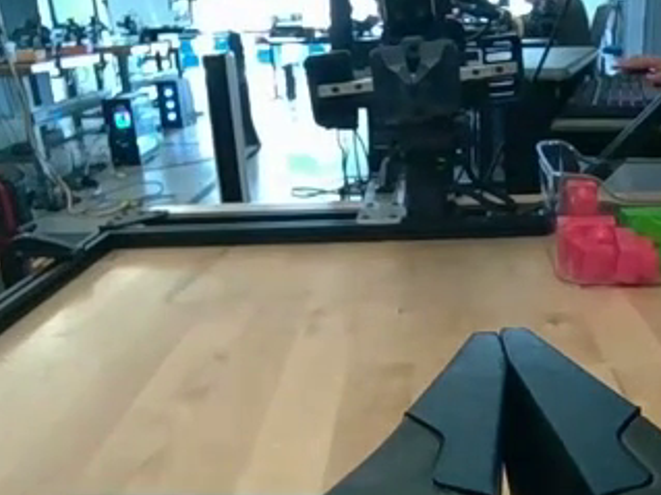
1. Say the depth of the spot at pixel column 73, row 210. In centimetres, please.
424.3 centimetres
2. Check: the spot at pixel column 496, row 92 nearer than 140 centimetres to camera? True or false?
true
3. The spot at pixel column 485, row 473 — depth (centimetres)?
6.2 centimetres
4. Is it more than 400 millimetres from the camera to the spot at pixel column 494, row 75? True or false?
true
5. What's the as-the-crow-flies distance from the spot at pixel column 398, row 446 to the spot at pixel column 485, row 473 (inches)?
0.4 inches
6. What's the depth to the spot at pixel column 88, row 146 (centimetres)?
515.1 centimetres
